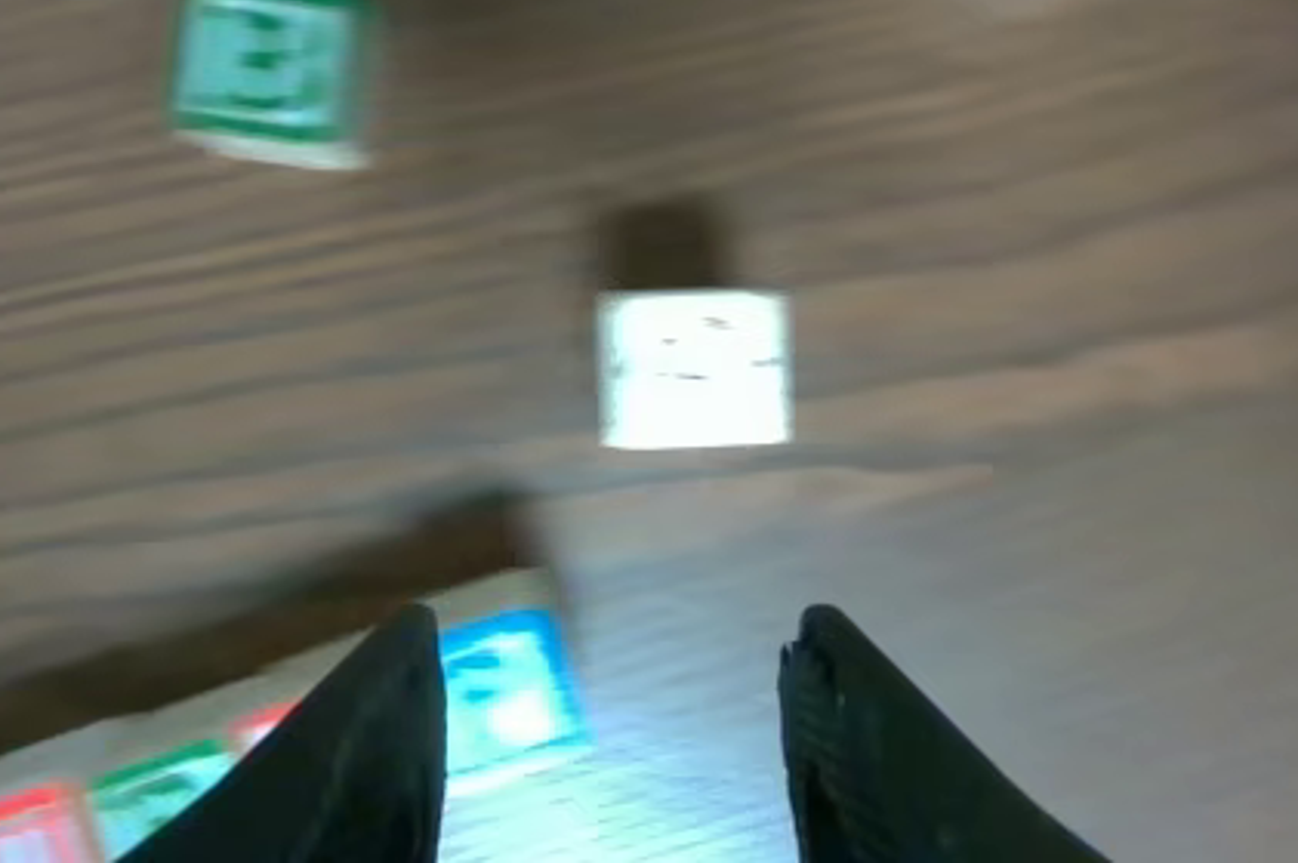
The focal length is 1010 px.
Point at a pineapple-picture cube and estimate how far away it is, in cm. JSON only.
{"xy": [272, 29], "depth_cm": 18.6}
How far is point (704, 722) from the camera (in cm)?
22.3
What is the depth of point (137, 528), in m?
0.212
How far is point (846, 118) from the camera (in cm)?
22.6
